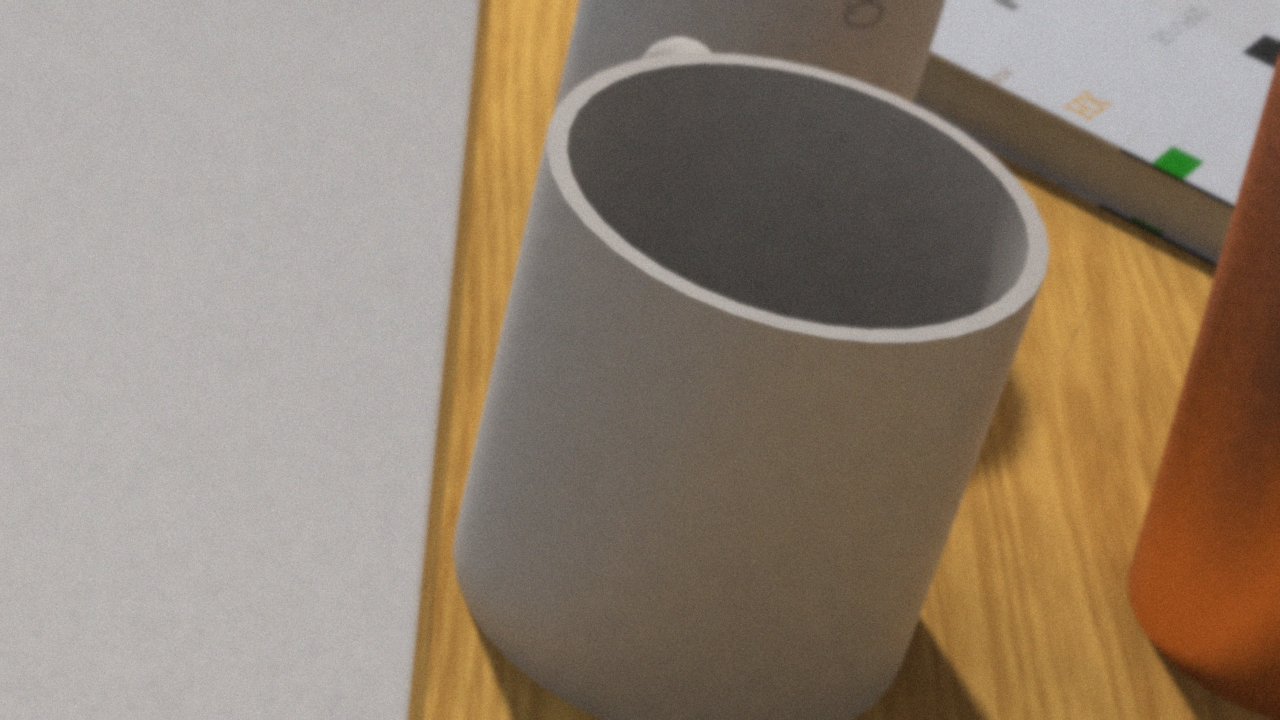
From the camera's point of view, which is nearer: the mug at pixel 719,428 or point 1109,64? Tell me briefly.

Looks like the mug at pixel 719,428.

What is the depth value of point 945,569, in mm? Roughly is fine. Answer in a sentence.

I'd estimate 448 mm.

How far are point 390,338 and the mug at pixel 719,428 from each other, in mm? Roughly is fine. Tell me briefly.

Close to 1590 mm.

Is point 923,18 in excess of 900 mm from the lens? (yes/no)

no

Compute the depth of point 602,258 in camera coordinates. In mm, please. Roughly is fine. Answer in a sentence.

The camera is 366 mm from point 602,258.

